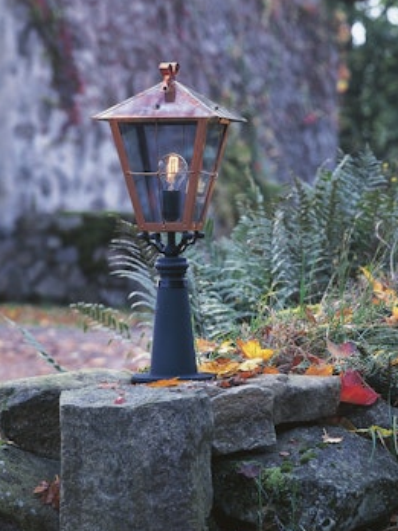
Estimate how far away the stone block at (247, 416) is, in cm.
293.6
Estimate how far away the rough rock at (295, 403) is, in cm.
310.7
